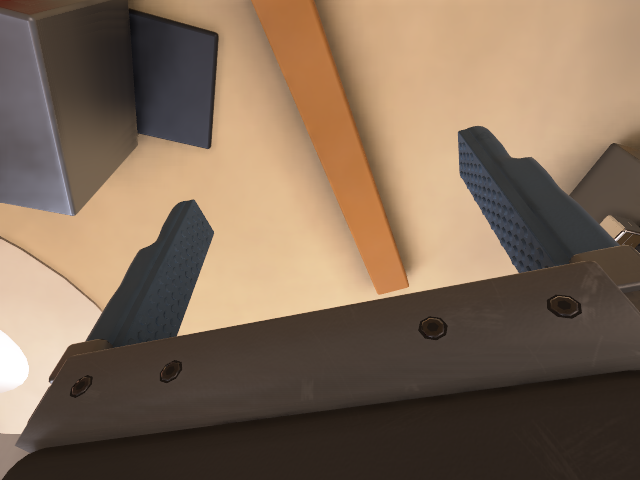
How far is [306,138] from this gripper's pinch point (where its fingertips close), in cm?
9.4

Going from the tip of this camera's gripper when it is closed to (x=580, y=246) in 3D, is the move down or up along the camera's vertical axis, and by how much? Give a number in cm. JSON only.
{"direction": "down", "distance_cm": 2.4}

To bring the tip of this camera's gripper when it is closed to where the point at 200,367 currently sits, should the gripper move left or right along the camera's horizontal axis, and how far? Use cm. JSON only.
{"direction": "left", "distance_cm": 2.4}

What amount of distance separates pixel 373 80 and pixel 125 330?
0.18 metres

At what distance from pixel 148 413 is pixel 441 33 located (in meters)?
0.22

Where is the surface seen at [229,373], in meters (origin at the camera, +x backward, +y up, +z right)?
(-0.066, -0.025, -0.017)

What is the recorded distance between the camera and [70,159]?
15.9 cm

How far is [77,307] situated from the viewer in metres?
0.34

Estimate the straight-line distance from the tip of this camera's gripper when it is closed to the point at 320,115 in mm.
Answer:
75

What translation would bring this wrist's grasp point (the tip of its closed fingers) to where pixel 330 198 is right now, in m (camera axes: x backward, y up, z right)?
(-0.112, 0.008, 0.006)

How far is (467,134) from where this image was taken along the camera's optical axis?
0.13 metres

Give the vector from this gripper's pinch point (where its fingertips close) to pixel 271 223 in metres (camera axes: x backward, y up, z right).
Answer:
(-0.126, -0.010, -0.039)

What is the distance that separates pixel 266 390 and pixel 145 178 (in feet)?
0.77

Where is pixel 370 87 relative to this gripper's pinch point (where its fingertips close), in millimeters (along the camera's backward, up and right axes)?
(-62, 69, 29)

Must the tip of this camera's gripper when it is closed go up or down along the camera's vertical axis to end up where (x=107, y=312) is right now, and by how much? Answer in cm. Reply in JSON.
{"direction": "down", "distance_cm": 4.5}

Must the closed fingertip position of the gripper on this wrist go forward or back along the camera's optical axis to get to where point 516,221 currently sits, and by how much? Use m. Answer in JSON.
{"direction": "back", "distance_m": 0.056}

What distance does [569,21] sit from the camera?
0.636 ft

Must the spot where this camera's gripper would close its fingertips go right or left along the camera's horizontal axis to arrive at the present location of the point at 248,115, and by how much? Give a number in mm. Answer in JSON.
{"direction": "left", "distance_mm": 46}

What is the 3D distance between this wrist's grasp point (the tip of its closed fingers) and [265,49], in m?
0.10

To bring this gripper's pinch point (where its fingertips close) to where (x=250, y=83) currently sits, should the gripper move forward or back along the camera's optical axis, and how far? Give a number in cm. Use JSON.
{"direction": "forward", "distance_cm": 6.0}
